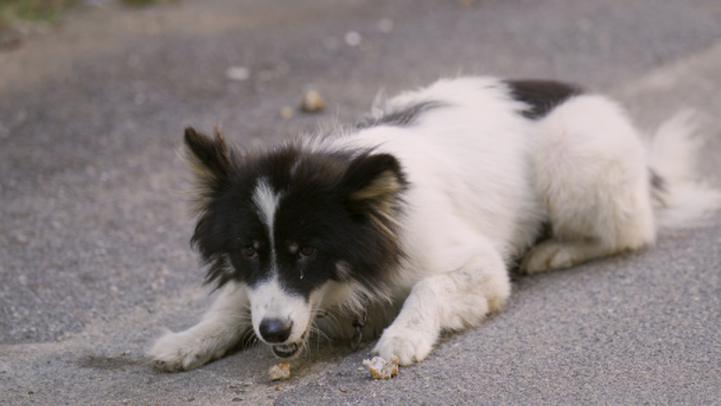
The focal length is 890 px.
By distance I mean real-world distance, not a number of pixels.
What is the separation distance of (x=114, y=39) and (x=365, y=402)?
614 cm

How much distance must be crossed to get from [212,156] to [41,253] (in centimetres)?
196

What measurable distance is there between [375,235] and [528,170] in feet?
4.48

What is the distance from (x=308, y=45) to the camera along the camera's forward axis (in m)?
8.80

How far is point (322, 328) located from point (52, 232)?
7.49 ft

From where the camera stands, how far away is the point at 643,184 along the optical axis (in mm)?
5086

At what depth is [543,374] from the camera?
3817 millimetres

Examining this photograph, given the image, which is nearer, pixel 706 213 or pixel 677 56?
pixel 706 213

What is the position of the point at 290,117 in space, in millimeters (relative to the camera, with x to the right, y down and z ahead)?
(-575, -702, 7339)

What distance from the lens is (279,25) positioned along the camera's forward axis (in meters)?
9.26

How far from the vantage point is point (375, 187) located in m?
3.98

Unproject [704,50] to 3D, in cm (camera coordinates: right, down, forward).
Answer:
(324, -144, 827)

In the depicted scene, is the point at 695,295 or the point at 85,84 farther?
the point at 85,84

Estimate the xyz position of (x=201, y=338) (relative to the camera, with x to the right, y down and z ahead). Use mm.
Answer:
(-764, 652, 4296)

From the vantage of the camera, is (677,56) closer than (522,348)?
No

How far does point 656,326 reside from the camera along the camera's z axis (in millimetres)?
4166

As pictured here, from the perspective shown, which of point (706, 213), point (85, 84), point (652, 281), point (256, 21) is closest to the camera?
point (652, 281)

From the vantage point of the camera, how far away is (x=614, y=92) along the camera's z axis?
7527 mm

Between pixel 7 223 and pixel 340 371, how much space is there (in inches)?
117

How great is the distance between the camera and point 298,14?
956 centimetres

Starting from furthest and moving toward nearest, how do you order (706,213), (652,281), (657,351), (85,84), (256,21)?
1. (256,21)
2. (85,84)
3. (706,213)
4. (652,281)
5. (657,351)

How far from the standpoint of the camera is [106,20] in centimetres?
926

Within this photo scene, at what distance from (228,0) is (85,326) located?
5.95m
